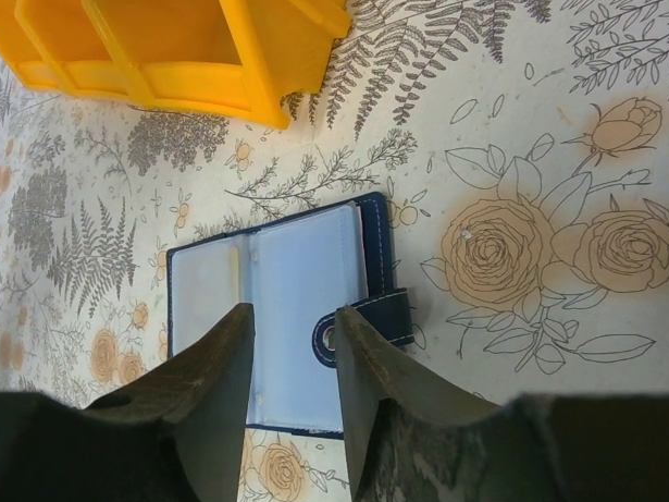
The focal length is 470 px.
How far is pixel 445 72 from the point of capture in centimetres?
19.9

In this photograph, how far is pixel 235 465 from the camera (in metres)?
0.104

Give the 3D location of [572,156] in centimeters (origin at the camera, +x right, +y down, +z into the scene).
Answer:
(8.0, -3.2, 16.6)

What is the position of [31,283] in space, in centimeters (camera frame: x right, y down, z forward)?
(-30.0, 3.2, 43.9)

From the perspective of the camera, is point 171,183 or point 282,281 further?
point 171,183

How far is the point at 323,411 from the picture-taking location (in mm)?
203

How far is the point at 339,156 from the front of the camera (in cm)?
22.6

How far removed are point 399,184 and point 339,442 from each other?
4.54 inches

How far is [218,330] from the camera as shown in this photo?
113 mm

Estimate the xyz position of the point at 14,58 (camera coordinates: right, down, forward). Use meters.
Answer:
(-0.285, -0.172, 0.395)

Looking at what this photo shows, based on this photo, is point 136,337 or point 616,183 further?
point 136,337

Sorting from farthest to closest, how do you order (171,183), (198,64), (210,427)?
(171,183)
(198,64)
(210,427)

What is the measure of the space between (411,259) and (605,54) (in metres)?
0.096

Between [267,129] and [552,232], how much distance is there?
0.158 m

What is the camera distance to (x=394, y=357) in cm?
9.8

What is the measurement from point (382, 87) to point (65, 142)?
1.151 ft

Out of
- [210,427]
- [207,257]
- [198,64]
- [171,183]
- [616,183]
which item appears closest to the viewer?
[210,427]

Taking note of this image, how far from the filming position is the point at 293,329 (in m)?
0.219

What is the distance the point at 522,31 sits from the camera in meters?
0.182

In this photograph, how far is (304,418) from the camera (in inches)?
8.27

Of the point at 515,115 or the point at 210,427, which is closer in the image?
the point at 210,427

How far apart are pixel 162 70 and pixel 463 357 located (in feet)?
0.680

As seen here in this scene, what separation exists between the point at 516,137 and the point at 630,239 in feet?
0.171
